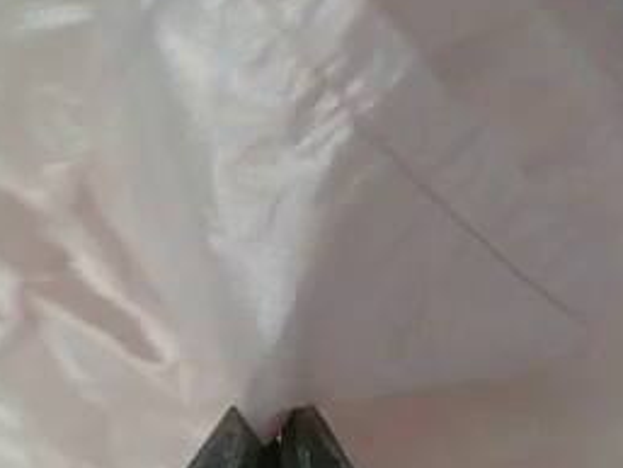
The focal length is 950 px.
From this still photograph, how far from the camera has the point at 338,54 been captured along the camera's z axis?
16.4 centimetres

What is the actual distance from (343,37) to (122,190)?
54 millimetres

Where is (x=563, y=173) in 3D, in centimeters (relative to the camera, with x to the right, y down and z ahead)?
(4.4, -1.0, 16.7)

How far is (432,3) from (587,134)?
0.114ft

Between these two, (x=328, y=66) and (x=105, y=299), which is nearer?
(x=328, y=66)

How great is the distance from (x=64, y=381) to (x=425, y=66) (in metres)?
0.106

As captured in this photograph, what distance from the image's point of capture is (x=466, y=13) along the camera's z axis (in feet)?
0.526

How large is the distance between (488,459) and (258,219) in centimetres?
6.8

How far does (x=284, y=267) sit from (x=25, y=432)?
0.082 m

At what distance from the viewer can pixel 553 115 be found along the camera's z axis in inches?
6.46

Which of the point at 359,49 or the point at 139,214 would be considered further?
the point at 139,214

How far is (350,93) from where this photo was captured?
0.543 feet

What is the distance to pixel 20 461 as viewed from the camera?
0.724ft

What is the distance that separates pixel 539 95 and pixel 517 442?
7.0 centimetres

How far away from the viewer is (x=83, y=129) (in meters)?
0.183

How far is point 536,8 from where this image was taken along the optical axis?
159 millimetres

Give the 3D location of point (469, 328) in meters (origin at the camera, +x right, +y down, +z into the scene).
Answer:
(0.030, 0.018, 0.179)

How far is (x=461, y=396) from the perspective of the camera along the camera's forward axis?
0.188 m

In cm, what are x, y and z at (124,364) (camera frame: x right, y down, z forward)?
(-4.0, 2.8, 20.1)

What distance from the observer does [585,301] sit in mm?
174
